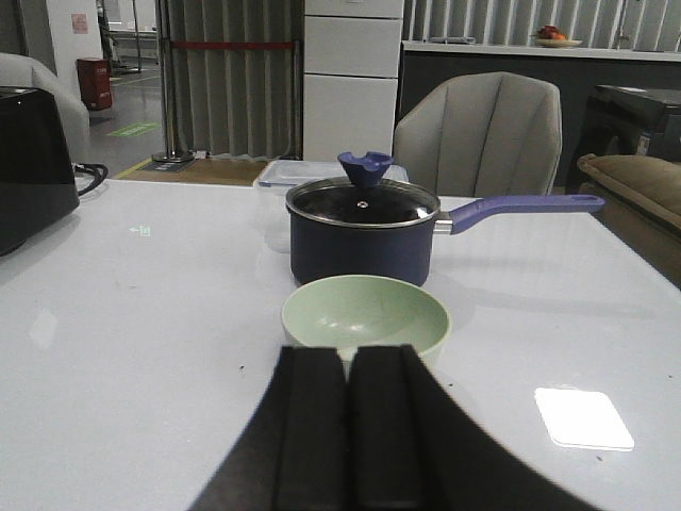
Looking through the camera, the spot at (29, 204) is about 642 mm away.
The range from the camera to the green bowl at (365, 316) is 489 mm.
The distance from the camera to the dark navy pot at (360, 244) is 518 mm.
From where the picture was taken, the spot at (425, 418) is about 86 mm away.
